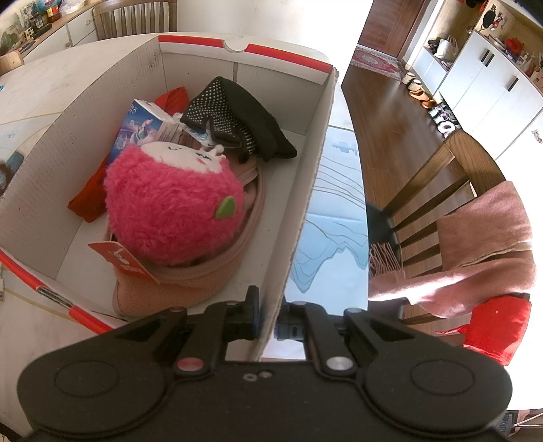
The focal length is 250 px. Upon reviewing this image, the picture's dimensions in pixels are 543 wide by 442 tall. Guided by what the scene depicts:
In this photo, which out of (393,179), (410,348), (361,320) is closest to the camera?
(410,348)

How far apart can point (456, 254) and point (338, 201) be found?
398 mm

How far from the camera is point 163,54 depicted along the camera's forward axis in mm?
241

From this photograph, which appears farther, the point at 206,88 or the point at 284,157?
the point at 284,157

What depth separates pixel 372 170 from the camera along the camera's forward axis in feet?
4.263

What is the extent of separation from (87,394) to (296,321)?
7.7cm

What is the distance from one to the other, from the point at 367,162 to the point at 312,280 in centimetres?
130.2

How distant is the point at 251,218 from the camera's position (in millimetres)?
228

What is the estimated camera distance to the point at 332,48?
962mm

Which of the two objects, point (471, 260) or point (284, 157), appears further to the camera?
point (471, 260)

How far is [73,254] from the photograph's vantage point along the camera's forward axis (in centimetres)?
20.6

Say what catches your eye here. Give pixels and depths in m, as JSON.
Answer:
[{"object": "pink scarf", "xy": [475, 245], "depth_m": 0.402}]

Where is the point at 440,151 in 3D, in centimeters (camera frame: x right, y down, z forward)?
(42.1, -21.1, 48.5)

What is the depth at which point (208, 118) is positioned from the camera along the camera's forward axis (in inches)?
7.98

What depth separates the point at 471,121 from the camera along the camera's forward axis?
1.335 metres

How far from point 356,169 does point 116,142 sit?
0.268m

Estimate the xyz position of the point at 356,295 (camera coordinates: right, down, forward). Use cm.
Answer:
(8.6, 5.4, 22.9)

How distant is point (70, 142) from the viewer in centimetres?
16.8
